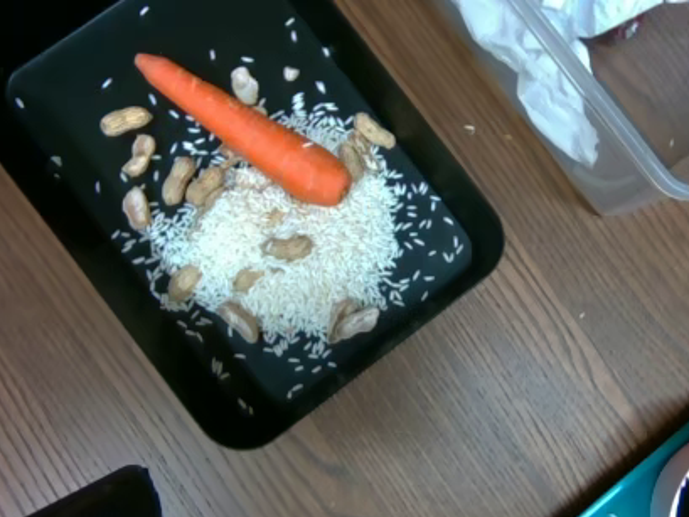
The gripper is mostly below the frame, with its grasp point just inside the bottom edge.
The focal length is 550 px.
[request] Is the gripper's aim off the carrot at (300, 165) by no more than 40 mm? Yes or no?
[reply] No
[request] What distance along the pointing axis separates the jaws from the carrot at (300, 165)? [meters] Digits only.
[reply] 0.219
